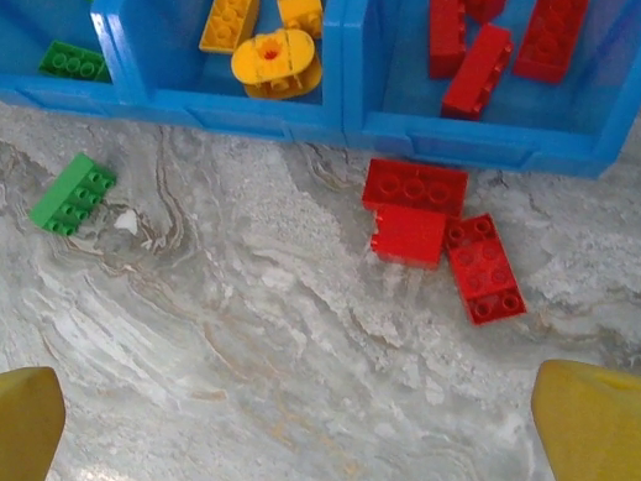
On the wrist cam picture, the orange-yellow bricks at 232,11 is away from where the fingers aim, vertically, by 4.7 centimetres up.
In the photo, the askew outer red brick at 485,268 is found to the right of the gripper.
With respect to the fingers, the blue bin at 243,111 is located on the left.
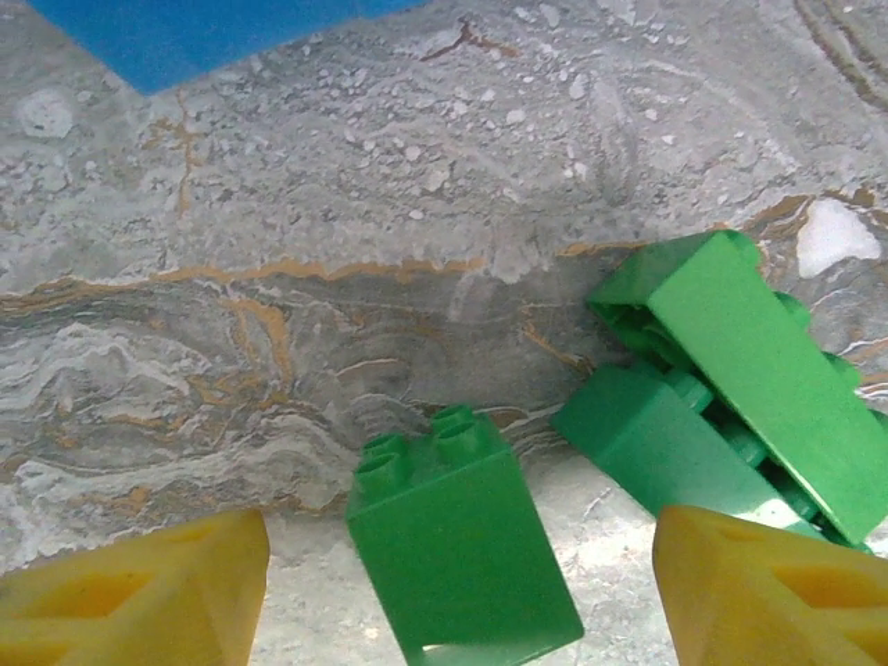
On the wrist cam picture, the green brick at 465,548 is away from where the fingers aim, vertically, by 0.2 centimetres down.
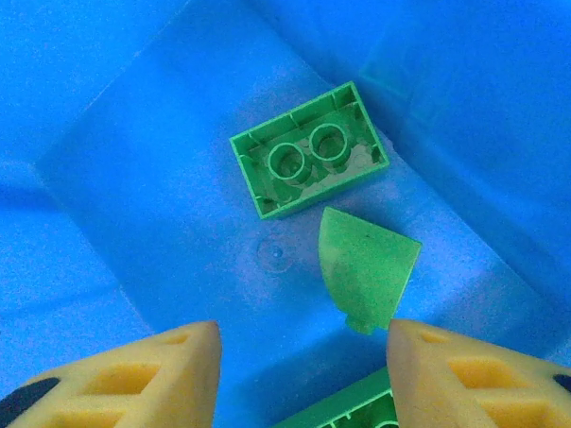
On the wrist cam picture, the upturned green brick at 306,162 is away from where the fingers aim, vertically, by 2.8 centimetres up.
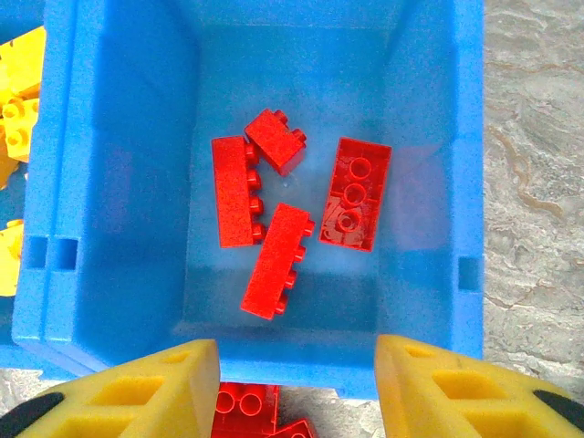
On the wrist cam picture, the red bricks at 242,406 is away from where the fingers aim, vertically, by 11.6 centimetres down.
